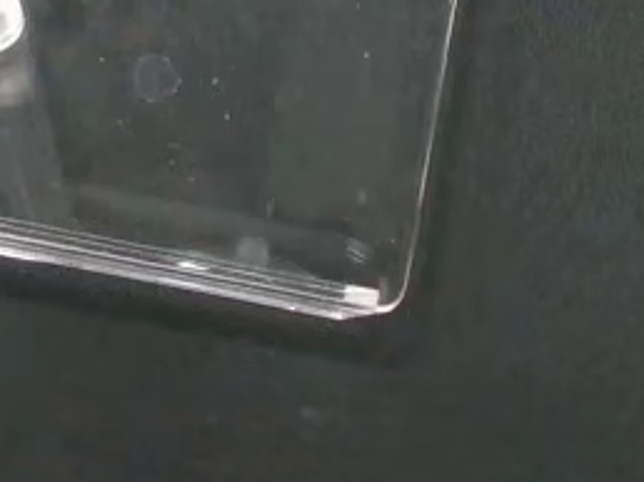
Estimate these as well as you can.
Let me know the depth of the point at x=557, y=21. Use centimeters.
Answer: around 34.7 cm
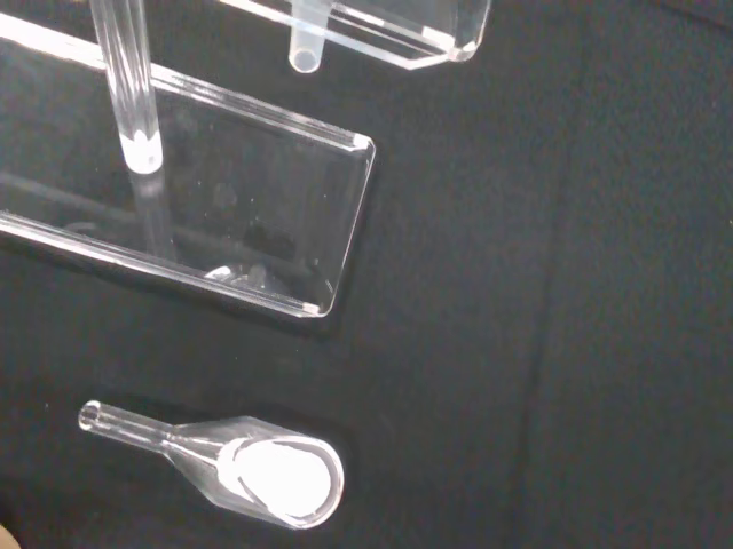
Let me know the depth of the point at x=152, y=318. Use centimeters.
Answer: around 30.0 cm
